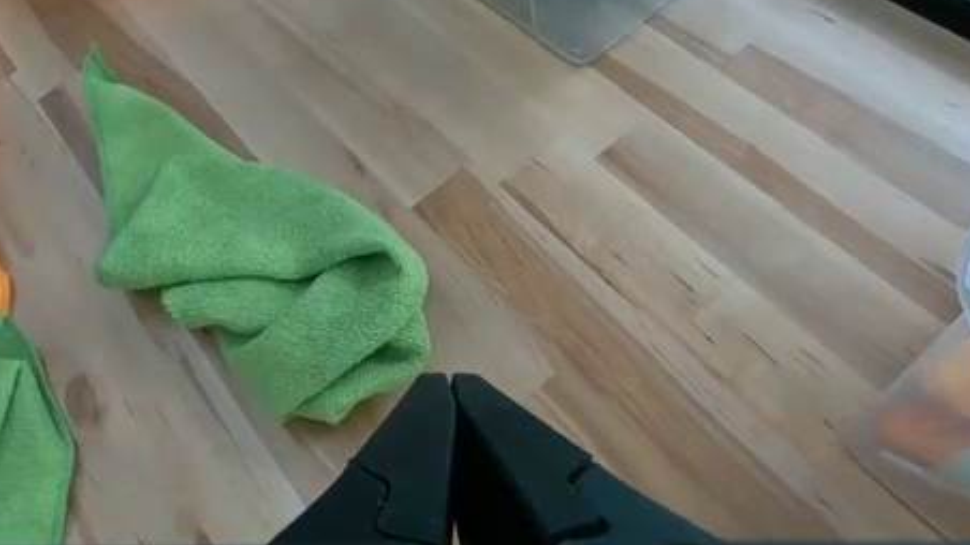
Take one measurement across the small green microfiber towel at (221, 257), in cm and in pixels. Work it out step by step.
Physical span: about 10.2 cm
Edge pixels: (174, 319), (289, 169)
Apparent span = sqrt((289 - 174)^2 + (319 - 169)^2) = 189 px
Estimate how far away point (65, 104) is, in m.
0.466
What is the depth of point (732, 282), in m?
0.325
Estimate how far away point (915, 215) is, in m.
0.322
